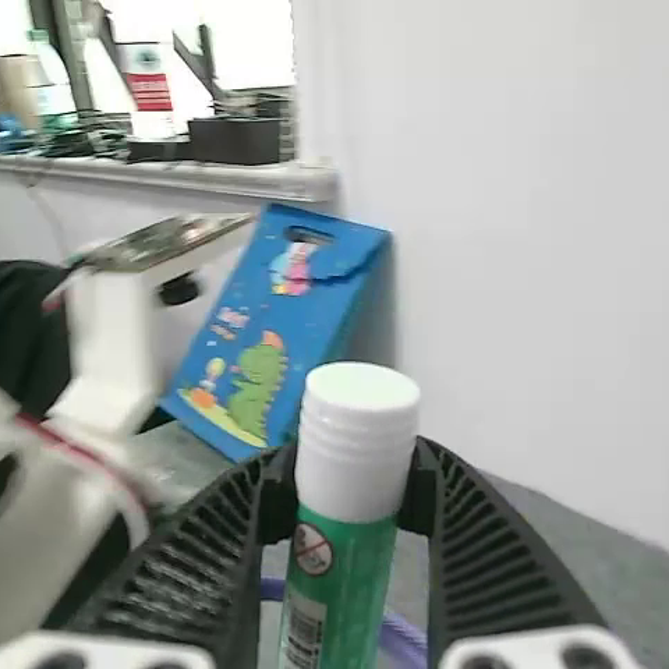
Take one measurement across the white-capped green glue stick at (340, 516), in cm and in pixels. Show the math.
Real size ≈ 1.9 cm
Edges: (297, 513), (396, 522)
Size in the image = √((396 - 297)² + (522 - 513)²) = 99 px
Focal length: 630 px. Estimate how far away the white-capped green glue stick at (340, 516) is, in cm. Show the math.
Depth = focal length · real size / size in the image = 630 · 1.9 / 99 = 12.1 cm
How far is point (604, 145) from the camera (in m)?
0.463
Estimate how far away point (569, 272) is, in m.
0.509
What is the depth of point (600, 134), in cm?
46.4
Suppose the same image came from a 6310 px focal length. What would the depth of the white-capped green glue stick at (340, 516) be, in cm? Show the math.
Depth = focal length · real size / size in the image = 6310 · 1.9 / 99 = 121.1 cm
